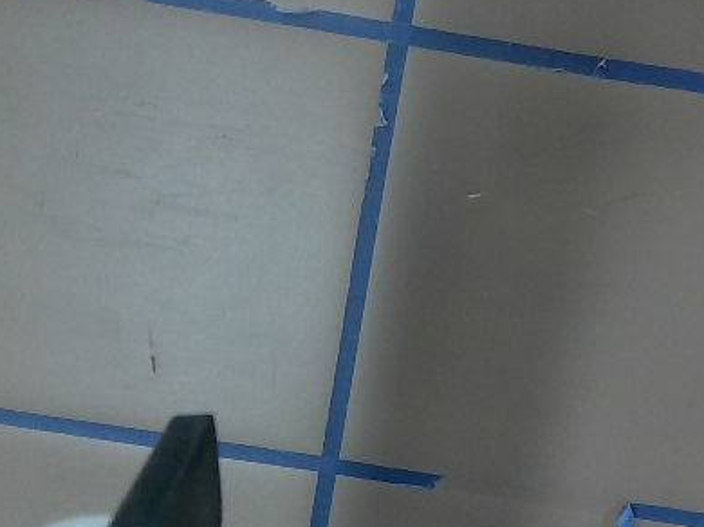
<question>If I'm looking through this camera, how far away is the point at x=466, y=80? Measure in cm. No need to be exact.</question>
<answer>41</answer>
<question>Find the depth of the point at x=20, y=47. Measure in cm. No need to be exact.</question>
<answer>42</answer>
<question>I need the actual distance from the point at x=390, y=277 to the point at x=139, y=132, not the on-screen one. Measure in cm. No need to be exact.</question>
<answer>15</answer>
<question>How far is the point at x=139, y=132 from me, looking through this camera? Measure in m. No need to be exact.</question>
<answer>0.43</answer>
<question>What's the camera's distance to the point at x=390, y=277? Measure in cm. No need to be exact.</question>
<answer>44</answer>
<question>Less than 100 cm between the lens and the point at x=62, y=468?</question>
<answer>Yep</answer>
